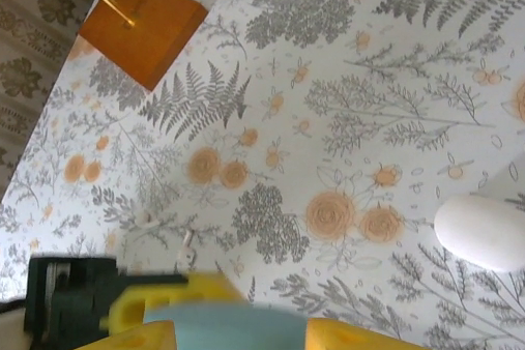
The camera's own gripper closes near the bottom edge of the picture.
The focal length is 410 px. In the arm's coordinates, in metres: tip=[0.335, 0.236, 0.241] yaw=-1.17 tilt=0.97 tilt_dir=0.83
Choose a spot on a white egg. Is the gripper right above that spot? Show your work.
White egg: pixel (487, 232)
Spot straight below the gripper: (296, 343)
Offset right in the image ≈ 0.059 m
Offset up in the image ≈ 0.065 m
Image right, in the arm's axes = (cos(yaw), sin(yaw)) = (cos(-1.17), sin(-1.17)) = (0.390, -0.921)
Image up, in the arm's axes = (-sin(yaw), cos(yaw)) = (0.921, 0.390)
Move = offset right × image right + offset up × image up = 0.059 × (0.390, -0.921) + 0.065 × (0.921, 0.390) = (0.083, -0.029) m
Target = tip + move = (0.335, 0.236) + (0.083, -0.029) = (0.418, 0.207) m
Length of the move = √(0.083² + (-0.029)²) = 0.088 m
Lined up (within 0.02 m)? 0.088 ≥ 0.02, so no
